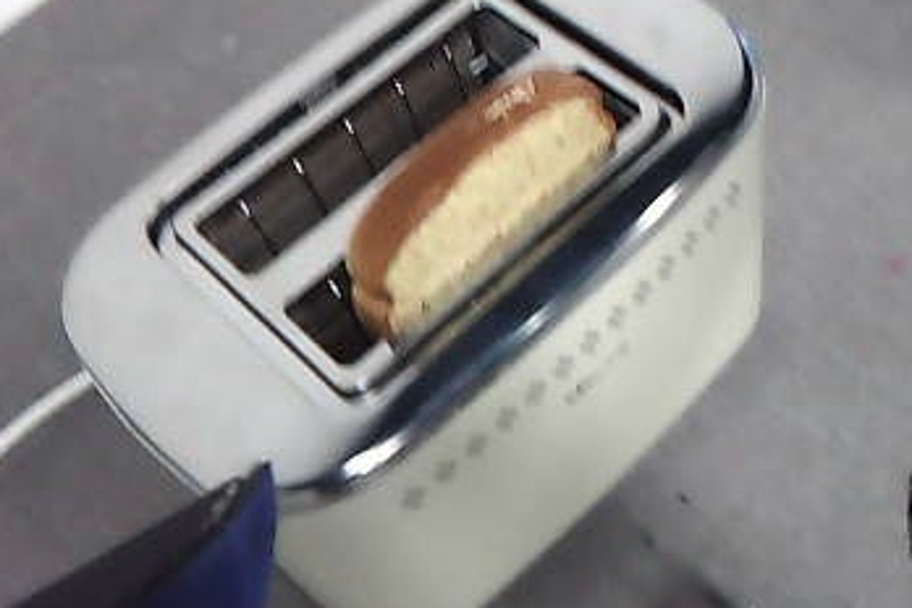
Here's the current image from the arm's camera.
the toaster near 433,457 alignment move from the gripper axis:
Left 5.2 centimetres, then down 12.2 centimetres.
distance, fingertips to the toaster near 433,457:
26.0 centimetres.
